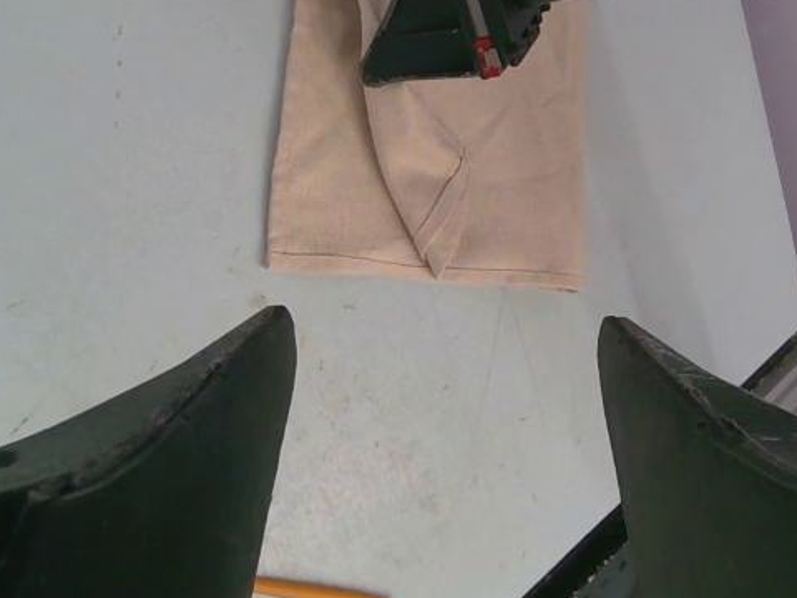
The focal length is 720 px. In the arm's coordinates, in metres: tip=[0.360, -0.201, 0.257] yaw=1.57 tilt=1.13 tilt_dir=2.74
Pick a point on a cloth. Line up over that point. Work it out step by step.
Cloth: pixel (427, 186)
Going straight down, the gripper lands at: (119, 323)
Offset right in the image: about 0.182 m
Offset up in the image: about 0.086 m
Image right, in the arm's axes = (cos(yaw), sin(yaw)) = (cos(1.57), sin(1.57)) = (0.001, 1.000)
Image up, in the arm's axes = (-sin(yaw), cos(yaw)) = (-1.000, 0.001)
Move = offset right * image right + offset up * image up = 0.182 * (0.001, 1.000) + 0.086 * (-1.000, 0.001) = (-0.086, 0.182) m
Target = tip + move = (0.360, -0.201) + (-0.086, 0.182) = (0.274, -0.019) m
Length of the move = sqrt((-0.086)^2 + 0.182^2) = 0.201 m
Lined up before moving (within 0.02 m)? 0.201 >= 0.02, so no
